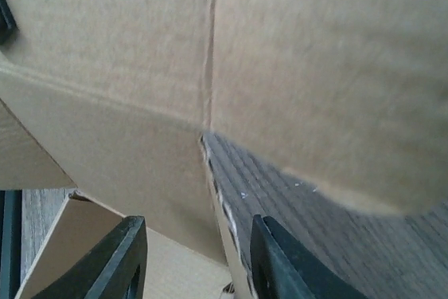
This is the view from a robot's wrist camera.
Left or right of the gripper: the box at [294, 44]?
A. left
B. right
B
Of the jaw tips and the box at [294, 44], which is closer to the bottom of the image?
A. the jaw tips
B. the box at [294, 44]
A
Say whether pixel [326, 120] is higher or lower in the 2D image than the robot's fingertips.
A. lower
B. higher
B
